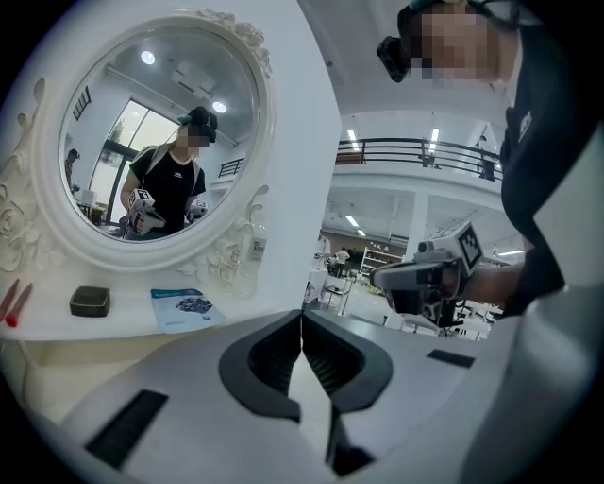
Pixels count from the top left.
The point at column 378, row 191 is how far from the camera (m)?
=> 2.49 m
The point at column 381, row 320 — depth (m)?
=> 2.49 m
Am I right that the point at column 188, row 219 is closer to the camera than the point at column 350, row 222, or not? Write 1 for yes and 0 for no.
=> 1
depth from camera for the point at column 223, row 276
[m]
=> 0.35 m
